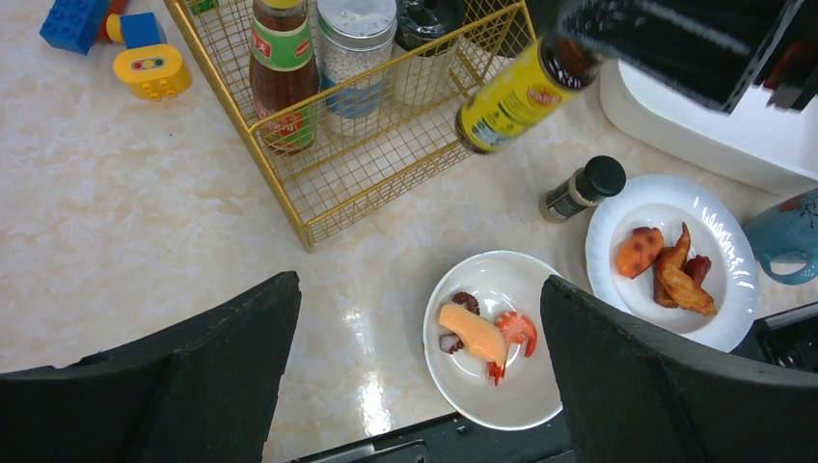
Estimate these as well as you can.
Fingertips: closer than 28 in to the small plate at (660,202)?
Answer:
Yes
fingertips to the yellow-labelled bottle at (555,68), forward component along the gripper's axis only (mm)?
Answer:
About 120 mm
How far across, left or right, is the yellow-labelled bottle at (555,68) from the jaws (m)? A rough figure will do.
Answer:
Right: 0.07 m
